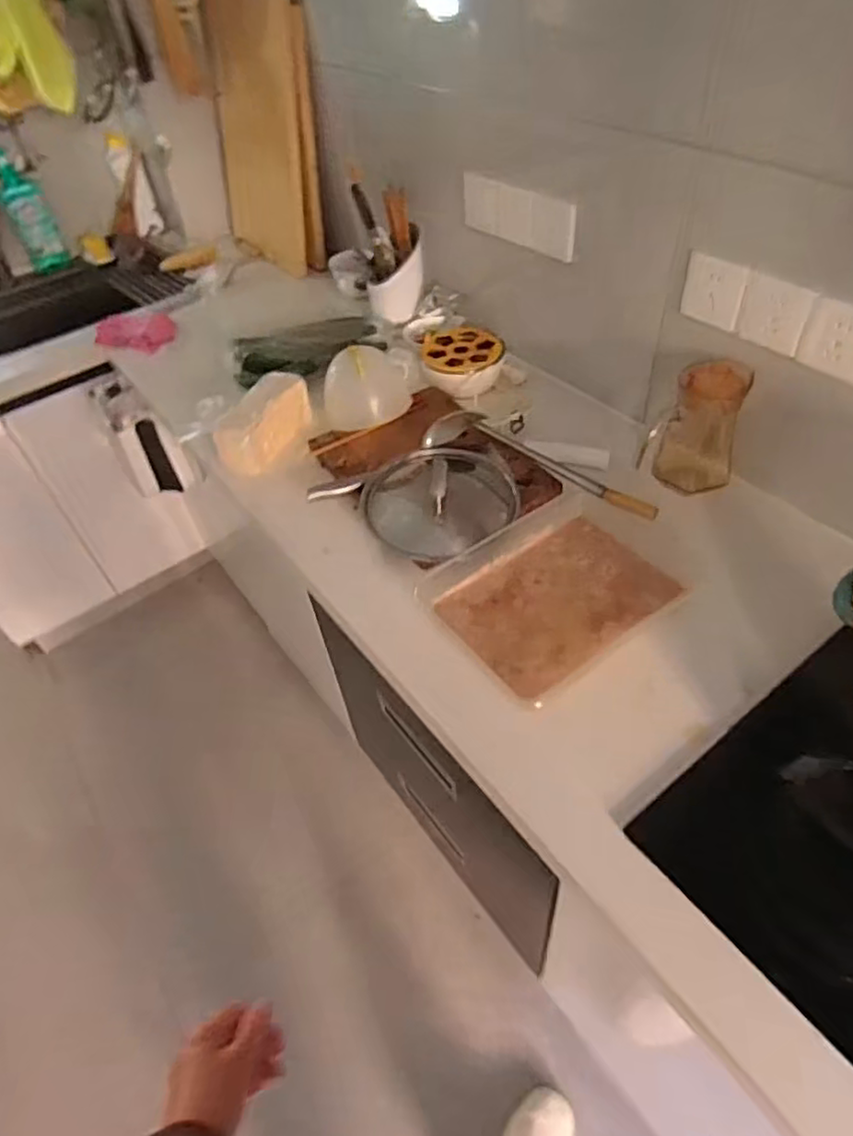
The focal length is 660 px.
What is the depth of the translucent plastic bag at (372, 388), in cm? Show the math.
Opposite edges: (322, 391), (411, 391)
True size ≈ 15.0 cm
Apparent size = 411 - 322 = 89 px
Distance = focal length · true size / apparent size = 660 · 15.0 / 89 = 111.2 cm
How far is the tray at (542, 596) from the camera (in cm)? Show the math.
Opposite edges: (474, 658), (626, 544)
True size ≈ 24.5 cm
Apparent size = √((626 - 474)² + (658 - 544)²) = 190 px
Distance = focal length · true size / apparent size = 660 · 24.5 / 190 = 85.1 cm
